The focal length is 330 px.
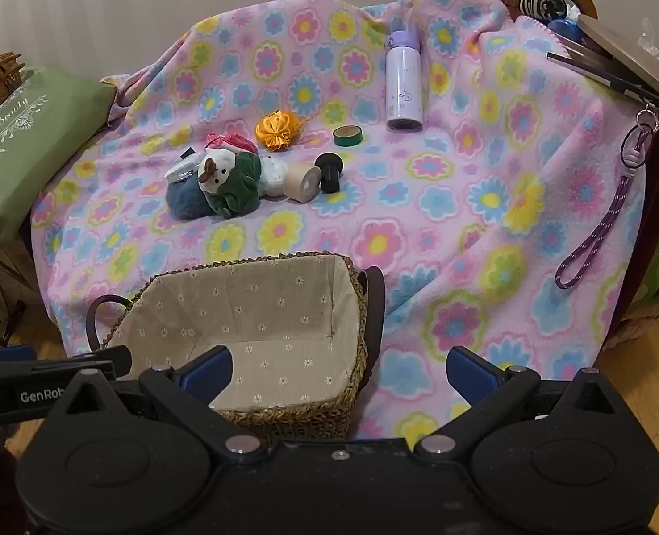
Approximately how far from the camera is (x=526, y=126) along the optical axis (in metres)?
0.30

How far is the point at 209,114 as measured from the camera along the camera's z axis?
567mm

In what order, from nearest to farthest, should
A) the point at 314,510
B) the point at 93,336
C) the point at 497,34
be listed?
the point at 314,510 → the point at 93,336 → the point at 497,34

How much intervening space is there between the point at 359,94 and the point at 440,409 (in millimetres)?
518

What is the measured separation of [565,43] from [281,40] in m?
0.47

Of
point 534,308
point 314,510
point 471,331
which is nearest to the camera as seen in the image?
point 314,510

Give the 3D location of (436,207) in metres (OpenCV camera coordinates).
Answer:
(0.123, -0.069, 0.366)

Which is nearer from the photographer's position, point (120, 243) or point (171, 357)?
point (171, 357)

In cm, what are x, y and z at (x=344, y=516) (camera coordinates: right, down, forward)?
(0.2, 3.7, 3.9)

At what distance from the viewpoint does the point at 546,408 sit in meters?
0.07

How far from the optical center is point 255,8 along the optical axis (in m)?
0.48

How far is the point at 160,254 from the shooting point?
379mm

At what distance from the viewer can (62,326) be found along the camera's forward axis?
37.5 centimetres

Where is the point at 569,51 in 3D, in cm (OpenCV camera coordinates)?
(30.1, -27.6, 27.2)

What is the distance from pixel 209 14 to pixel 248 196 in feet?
1.56

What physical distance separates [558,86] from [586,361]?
0.894 feet

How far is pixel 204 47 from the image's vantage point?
51.5cm

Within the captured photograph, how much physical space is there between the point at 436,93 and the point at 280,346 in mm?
479

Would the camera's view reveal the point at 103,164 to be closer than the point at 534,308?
No

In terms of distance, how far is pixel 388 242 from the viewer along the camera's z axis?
1.127 feet

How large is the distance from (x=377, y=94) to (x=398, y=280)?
391 millimetres

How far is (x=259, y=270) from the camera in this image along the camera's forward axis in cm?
34.4
